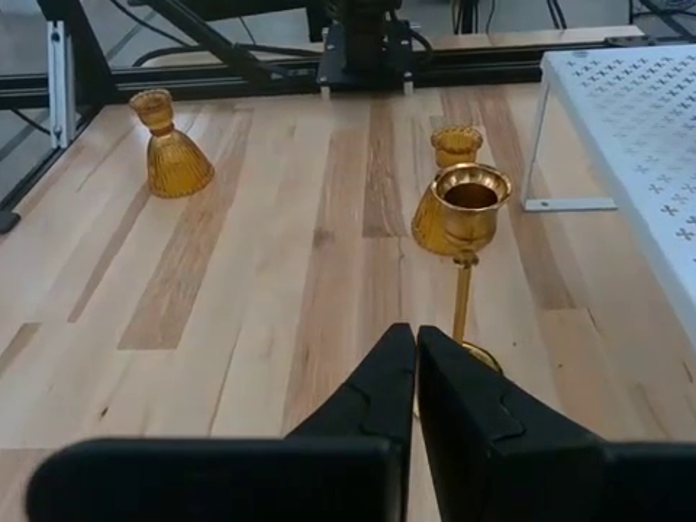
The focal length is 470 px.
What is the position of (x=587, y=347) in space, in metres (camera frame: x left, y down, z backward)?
(-0.164, 0.059, -0.312)

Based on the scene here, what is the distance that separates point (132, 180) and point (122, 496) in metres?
0.536

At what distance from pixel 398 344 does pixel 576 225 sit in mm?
363

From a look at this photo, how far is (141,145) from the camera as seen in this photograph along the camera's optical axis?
57.0 centimetres

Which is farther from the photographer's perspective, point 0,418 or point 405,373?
point 0,418

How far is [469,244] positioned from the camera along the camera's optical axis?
0.657 ft

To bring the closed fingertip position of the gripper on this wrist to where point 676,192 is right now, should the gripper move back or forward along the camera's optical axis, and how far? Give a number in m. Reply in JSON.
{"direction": "forward", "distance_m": 0.099}

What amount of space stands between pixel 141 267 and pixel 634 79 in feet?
1.312

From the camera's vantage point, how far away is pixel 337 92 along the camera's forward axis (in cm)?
61.7

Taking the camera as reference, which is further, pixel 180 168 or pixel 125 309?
pixel 180 168

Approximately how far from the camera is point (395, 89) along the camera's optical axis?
609mm

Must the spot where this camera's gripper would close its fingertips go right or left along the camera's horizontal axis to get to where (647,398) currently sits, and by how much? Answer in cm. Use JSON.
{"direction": "right", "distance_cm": 17.0}

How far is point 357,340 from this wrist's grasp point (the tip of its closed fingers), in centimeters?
23.1

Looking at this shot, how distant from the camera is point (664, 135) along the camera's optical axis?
0.241 metres

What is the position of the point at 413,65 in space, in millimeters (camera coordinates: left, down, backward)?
(-85, -251, -602)

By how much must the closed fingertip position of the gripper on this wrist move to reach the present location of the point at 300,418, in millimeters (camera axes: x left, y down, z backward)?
(45, 80, -189)

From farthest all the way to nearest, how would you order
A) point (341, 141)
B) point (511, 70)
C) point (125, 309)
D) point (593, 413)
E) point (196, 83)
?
point (196, 83) > point (511, 70) > point (341, 141) > point (125, 309) > point (593, 413)

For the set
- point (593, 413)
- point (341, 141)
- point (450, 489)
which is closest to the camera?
point (450, 489)

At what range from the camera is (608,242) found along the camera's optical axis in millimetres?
378

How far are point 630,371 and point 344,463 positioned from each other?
32.4 cm

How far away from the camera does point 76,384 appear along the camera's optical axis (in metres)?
0.333

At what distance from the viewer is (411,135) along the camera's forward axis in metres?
0.527

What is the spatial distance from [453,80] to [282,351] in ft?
1.451

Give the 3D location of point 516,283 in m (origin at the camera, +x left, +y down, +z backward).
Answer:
(-0.131, 0.017, -0.358)

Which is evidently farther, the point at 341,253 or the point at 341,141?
the point at 341,141

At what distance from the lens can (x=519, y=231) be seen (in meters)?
0.399

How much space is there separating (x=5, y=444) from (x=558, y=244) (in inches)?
16.57
